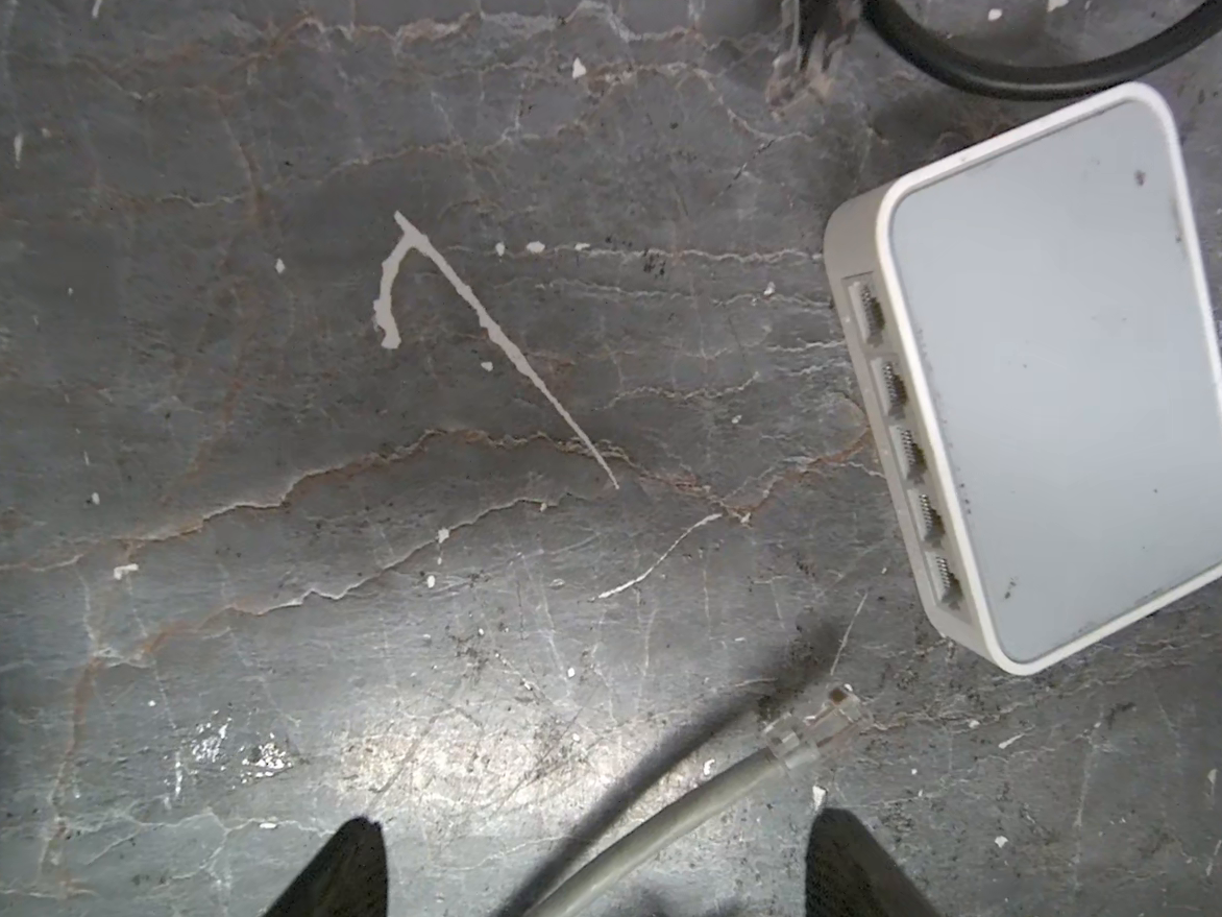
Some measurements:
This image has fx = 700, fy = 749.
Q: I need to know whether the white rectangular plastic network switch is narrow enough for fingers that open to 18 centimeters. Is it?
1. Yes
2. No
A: 1.
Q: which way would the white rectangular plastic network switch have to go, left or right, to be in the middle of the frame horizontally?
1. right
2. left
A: 2.
